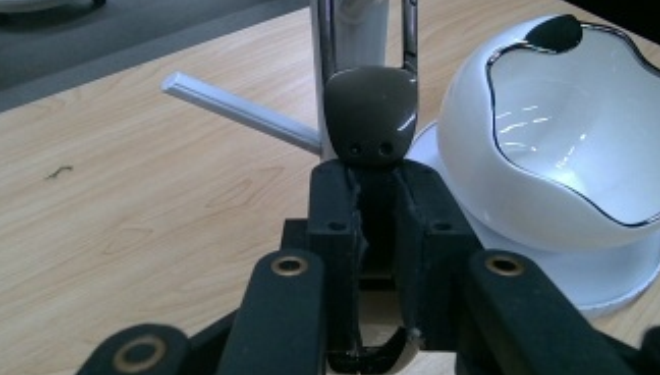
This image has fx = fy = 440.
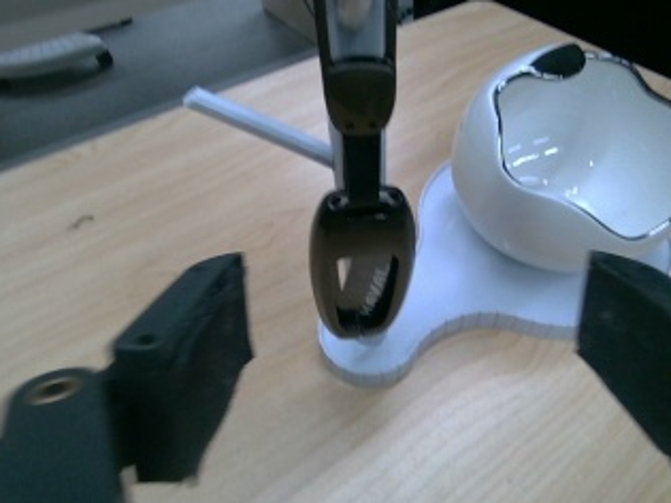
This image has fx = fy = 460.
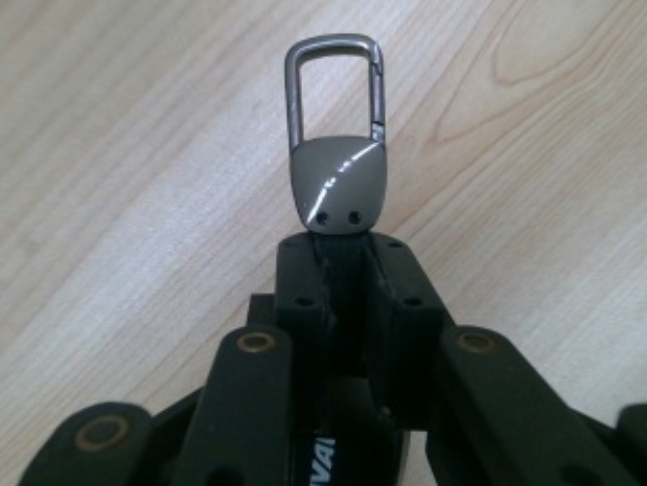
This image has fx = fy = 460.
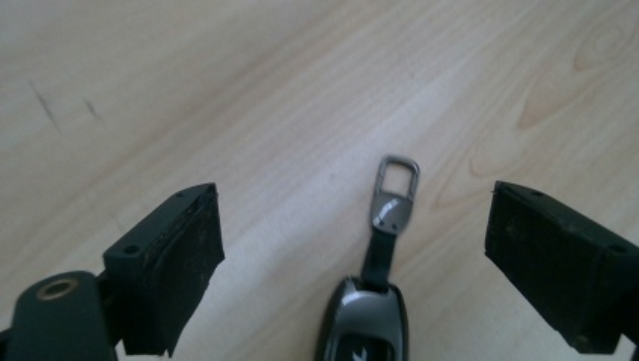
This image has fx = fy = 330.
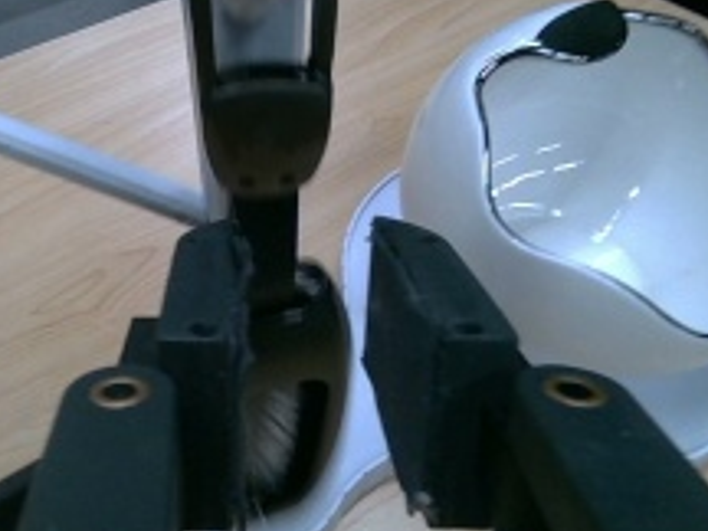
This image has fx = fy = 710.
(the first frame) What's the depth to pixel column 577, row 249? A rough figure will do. ~9 inches
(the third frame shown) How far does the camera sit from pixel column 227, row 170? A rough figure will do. ~6 inches
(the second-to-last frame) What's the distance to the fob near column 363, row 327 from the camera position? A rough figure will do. ~6 inches
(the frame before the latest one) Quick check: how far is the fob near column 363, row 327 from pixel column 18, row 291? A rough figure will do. ~7 inches
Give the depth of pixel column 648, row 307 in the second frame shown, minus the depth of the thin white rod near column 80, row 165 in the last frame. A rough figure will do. -2 inches
